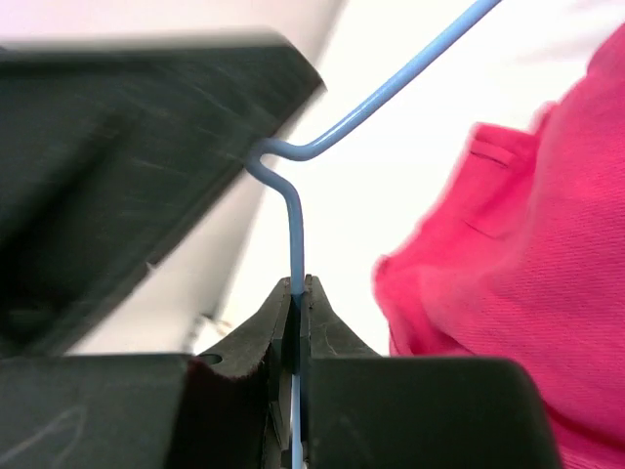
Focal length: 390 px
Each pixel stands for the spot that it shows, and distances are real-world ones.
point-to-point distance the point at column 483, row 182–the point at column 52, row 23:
62cm
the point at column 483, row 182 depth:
35cm
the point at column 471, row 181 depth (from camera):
36cm
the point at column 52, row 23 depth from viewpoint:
54cm
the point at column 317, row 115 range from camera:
68cm
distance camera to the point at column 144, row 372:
3cm
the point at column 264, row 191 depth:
77cm
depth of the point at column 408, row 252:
38cm
